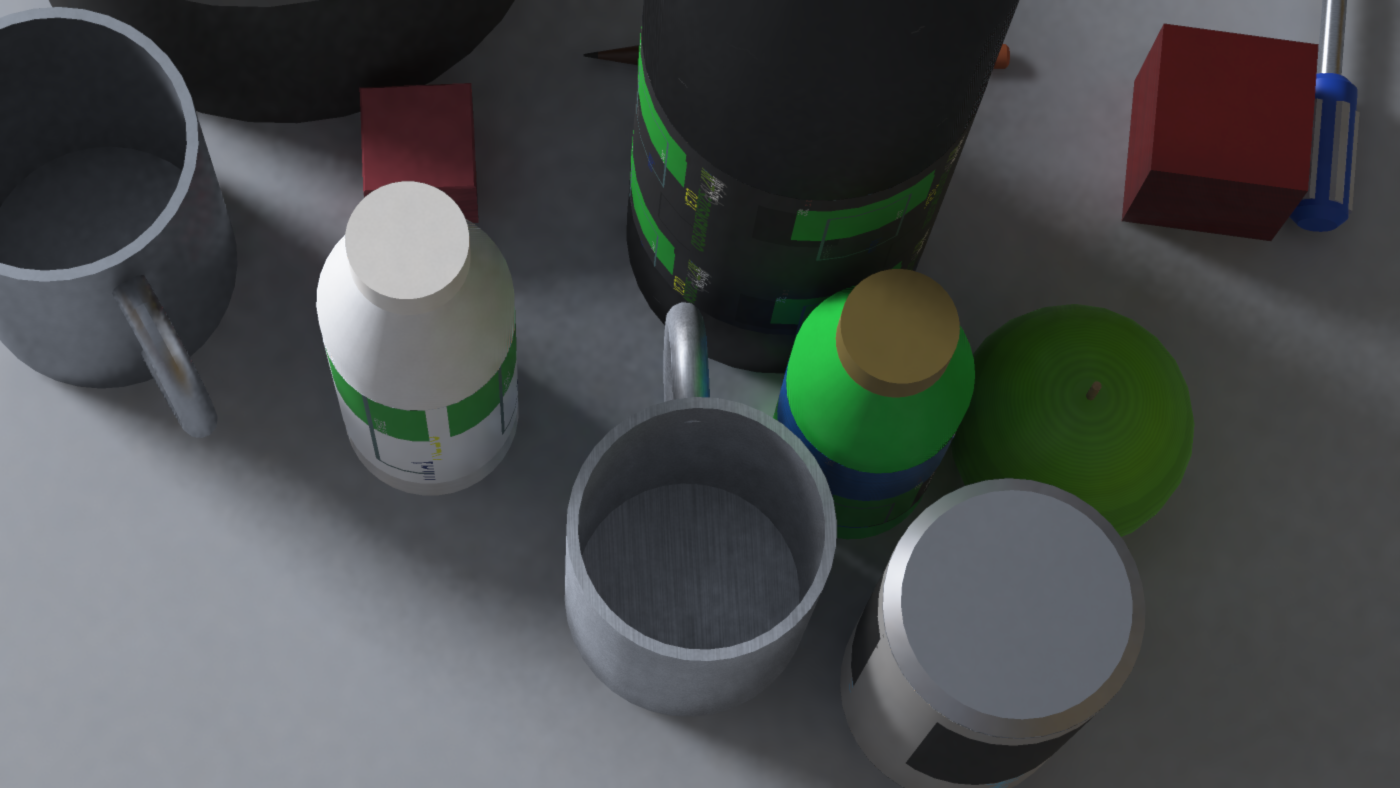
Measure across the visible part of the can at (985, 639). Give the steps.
Actual span ~ 6.4 cm
Edges: (877, 584), (1107, 701)
Span in the image = sqrt((1107 - 877)**2 + (701 - 584)**2) = 258 px
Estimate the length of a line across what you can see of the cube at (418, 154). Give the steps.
Actual span ~ 3.2 cm
Edges: (362, 157), (474, 152)
Span in the image = sqrt((474 - 362)**2 + (157 - 152)**2) = 112 px
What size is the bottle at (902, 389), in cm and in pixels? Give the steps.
Actual span ~ 5.1 cm
Edges: (803, 442), (971, 354)
Span in the image = sqrt((971 - 803)**2 + (442 - 354)**2) = 190 px
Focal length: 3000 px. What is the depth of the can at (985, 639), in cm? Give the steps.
Depth = focal length * actual span / span in the image = 3000 * 6.4 / 258 = 74.4 cm
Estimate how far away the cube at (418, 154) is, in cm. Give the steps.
Depth = focal length * actual span / span in the image = 3000 * 3.2 / 112 = 85.7 cm
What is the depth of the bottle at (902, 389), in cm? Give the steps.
Depth = focal length * actual span / span in the image = 3000 * 5.1 / 190 = 80.5 cm
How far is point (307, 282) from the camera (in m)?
0.89
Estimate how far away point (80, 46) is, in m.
0.81
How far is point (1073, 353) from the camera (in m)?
0.83
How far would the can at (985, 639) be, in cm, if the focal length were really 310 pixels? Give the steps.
Depth = focal length * actual span / span in the image = 310 * 6.4 / 258 = 7.7 cm
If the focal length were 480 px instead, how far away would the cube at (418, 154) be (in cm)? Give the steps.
Depth = focal length * actual span / span in the image = 480 * 3.2 / 112 = 13.7 cm
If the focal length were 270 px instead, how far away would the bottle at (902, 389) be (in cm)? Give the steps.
Depth = focal length * actual span / span in the image = 270 * 5.1 / 190 = 7.2 cm
